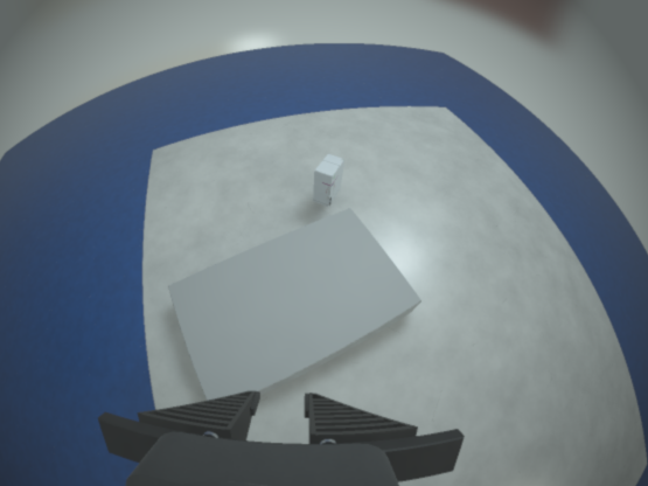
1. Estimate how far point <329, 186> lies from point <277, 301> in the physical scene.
17.3 centimetres
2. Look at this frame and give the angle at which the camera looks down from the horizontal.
55 deg
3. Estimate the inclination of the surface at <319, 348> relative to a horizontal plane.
0 deg
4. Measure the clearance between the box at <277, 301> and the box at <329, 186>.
3.9 centimetres
